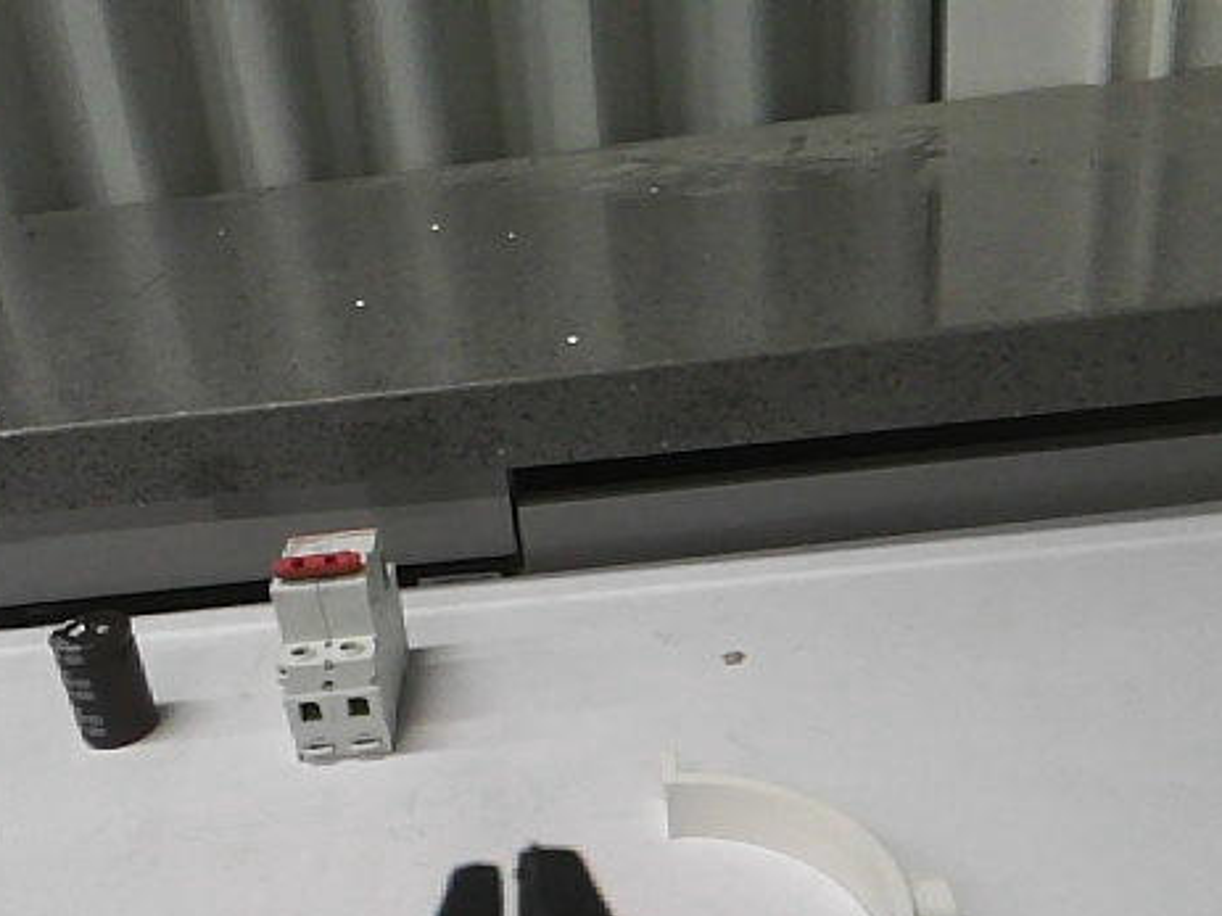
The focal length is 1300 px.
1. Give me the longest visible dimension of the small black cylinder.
5.2 cm
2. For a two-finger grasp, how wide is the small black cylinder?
2.9 cm
